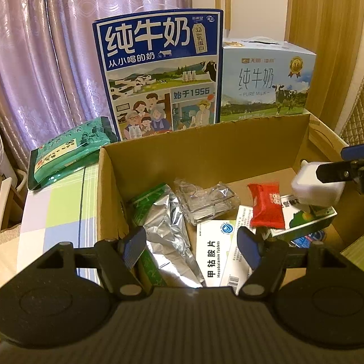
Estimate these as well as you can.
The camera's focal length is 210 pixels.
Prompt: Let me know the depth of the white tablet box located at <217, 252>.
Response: Approximately 25.1 cm.

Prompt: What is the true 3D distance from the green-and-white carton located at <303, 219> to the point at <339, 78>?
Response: Approximately 82.0 cm.

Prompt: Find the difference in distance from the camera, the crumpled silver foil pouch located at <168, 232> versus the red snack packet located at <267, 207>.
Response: The crumpled silver foil pouch located at <168, 232> is farther by 4.0 cm.

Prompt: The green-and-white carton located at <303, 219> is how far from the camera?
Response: I'd say 23.4 cm.

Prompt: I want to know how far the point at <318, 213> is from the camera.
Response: It's roughly 23.6 cm from the lens.

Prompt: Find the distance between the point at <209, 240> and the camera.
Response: Estimated at 26.4 cm.

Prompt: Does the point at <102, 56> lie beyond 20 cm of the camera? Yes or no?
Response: yes

